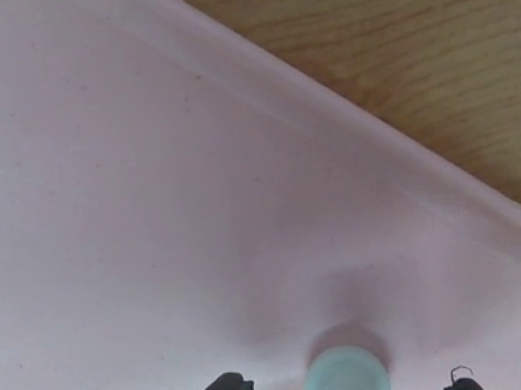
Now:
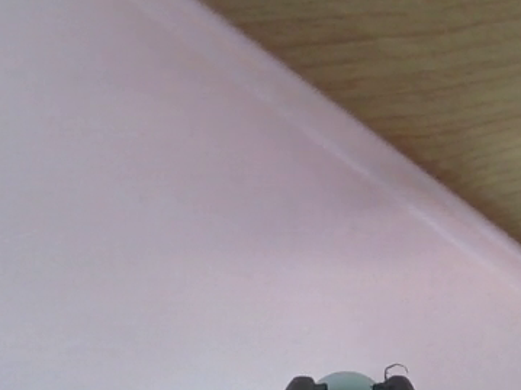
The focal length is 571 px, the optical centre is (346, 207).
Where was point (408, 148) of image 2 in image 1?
[310, 64]
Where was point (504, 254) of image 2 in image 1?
[462, 199]
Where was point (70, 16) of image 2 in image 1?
out of view
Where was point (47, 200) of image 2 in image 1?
out of view
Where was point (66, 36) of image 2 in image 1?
out of view
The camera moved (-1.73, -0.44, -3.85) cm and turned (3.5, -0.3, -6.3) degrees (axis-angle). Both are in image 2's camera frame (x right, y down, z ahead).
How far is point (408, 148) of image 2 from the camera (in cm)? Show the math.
Match in image 1: (310, 64)
Lens distortion: small
Corrected for the turn = (310, 64) rotated by (-3.5, 0.3, 6.3) degrees = (327, 98)
Disparity in x = 327 − 408 = -81 px
Pixels from centre = 327 − 346 = -19 px
Depth = (focal length × move right − pixels from centre × move ahead) / disparity = (571 × (-1.73) − (-19) × (-3.85)) / (-81) = (-987.83 − 73.15) / (-81) = -1060.98 / (-81) = 13.1 cm
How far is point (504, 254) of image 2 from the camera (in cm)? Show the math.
Match in image 1: (462, 199)
Lens distortion: small
Corrected for the turn = (462, 199) rotated by (-3.5, 0.3, 6.3) degrees = (464, 247)
Disparity in x = 464 − 504 = -40 px
Pixels from centre = 464 − 346 = 118 px
Depth = (focal length × move right − pixels from centre × move ahead) / disparity = (571 × (-1.73) − 118 × (-3.85)) / (-40) = (-987.83 − (-454.3)) / (-40) = -533.53 / (-40) = 13.3 cm
